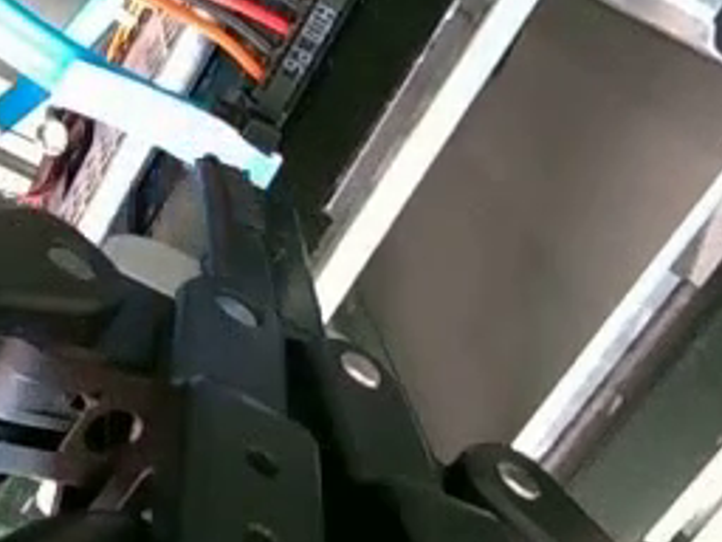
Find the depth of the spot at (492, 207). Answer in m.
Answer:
Looks like 0.287 m.
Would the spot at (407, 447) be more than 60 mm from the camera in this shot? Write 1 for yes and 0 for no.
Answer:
1
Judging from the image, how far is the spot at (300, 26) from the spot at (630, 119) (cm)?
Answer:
10.3 cm
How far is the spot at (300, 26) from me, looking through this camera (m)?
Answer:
Approximately 0.163 m.
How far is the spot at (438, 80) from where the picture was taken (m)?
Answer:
That's 0.178 m.
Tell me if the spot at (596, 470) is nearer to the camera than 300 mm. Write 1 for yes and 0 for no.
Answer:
1
